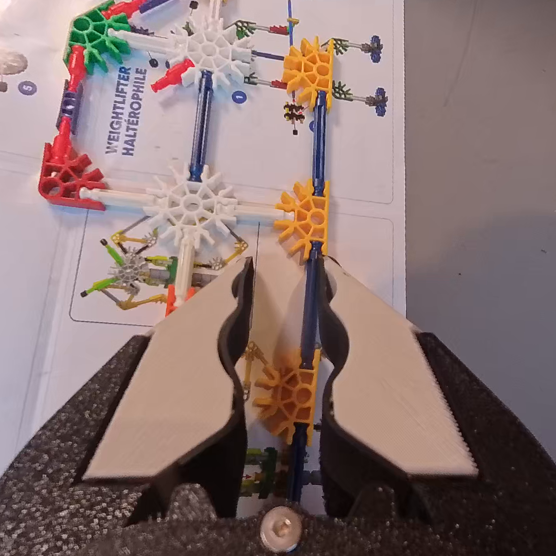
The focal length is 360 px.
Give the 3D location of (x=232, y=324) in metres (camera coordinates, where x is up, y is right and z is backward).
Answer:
(-0.013, -0.013, -0.101)

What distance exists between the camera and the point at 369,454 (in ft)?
0.210

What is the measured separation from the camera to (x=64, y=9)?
0.577 ft

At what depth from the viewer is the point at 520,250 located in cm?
17.5

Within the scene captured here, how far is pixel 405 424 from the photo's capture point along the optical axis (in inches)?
2.73

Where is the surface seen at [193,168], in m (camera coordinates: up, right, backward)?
(0.046, -0.036, -0.159)

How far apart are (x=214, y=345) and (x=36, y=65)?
0.159 metres

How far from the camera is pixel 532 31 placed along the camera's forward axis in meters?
0.210

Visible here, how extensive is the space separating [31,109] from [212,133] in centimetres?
7.5

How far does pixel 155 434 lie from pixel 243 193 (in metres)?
0.118

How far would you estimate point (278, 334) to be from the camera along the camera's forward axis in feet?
0.495

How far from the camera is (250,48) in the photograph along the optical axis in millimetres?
184

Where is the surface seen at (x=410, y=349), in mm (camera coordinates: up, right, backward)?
(-18, 34, -88)

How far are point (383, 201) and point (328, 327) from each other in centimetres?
9.0

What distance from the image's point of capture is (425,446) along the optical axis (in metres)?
0.065

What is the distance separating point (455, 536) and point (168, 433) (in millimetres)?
52

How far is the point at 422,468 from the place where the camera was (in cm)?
6.1
